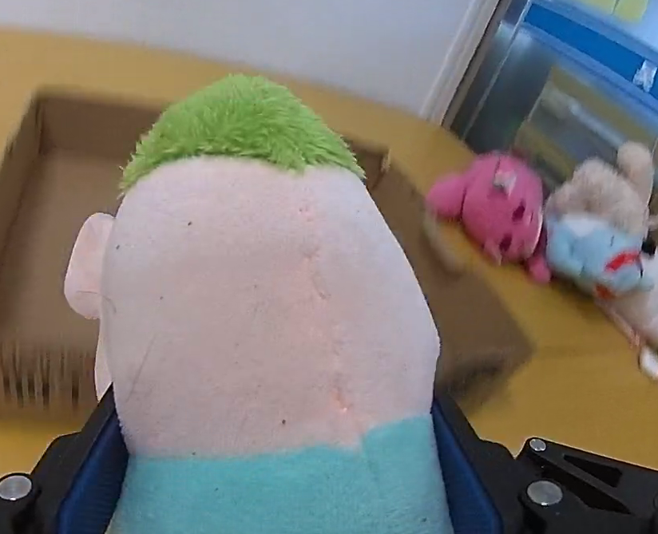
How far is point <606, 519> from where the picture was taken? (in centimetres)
about 7.0 cm
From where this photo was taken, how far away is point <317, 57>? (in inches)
about 40.2 in
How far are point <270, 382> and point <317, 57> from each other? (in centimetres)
about 105.1 cm
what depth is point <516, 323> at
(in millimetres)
about 415 mm
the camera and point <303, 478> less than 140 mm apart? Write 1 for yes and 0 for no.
1
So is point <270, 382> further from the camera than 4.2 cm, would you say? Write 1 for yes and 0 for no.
1
